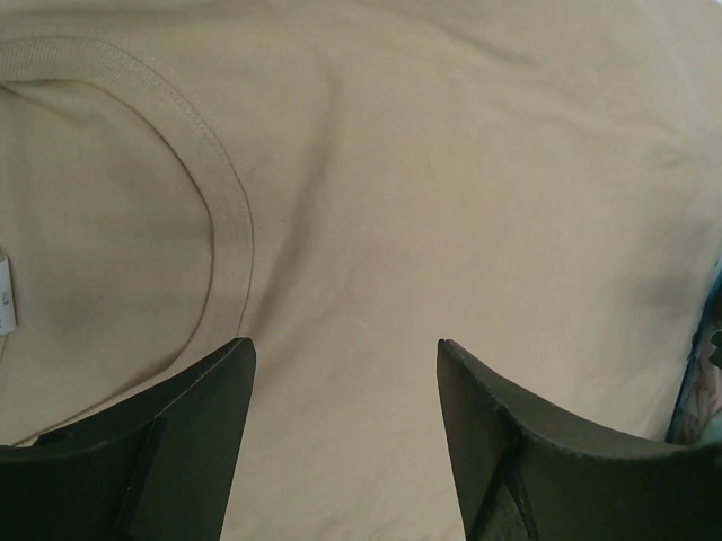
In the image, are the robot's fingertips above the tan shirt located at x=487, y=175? no
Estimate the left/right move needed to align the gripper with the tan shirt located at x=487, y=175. right by 83 millimeters
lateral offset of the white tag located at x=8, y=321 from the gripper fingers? left by 122 millimeters
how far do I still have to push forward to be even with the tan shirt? approx. 145 millimeters
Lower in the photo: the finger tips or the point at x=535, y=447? the point at x=535, y=447
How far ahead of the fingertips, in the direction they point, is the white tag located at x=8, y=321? approx. 12 millimeters
